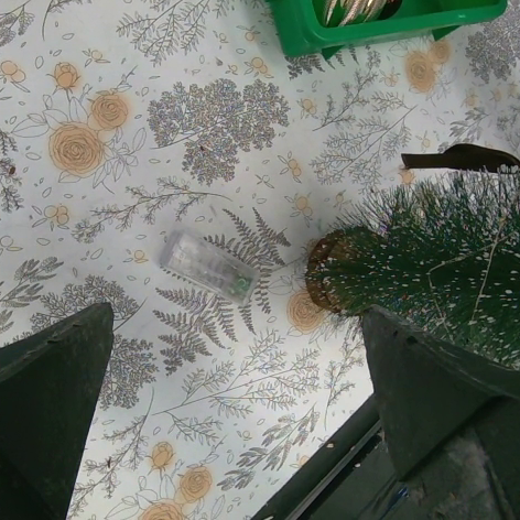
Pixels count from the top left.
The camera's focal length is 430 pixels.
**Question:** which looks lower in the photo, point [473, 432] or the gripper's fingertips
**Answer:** Point [473, 432].

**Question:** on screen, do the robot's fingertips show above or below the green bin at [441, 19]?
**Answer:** Below.

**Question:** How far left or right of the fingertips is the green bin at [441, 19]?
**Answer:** 18.4 cm right.

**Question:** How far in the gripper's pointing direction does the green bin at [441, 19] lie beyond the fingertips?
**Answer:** Approx. 34.0 cm.

